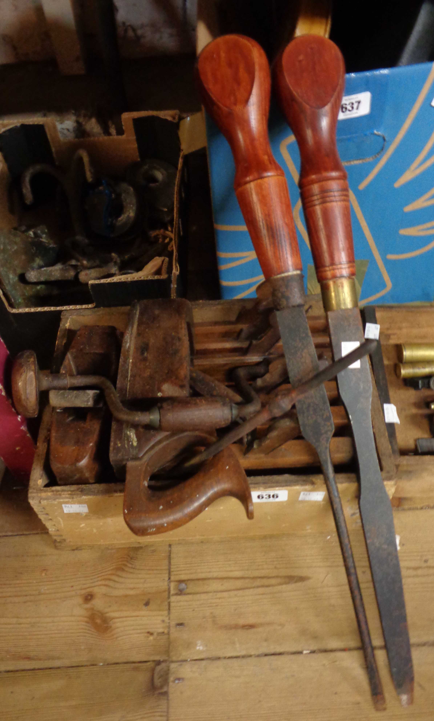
Camera-to-surface at (329,95) range?
21.9 inches.
Tell me the distance from the viewpoint to the large wooden-handled chisel at (277,257).
21.9 inches.
For the log: distance between the turned wood handle with rings at (318,154) and the large wooden-handled chisel at (277,257)?
4.0 inches.
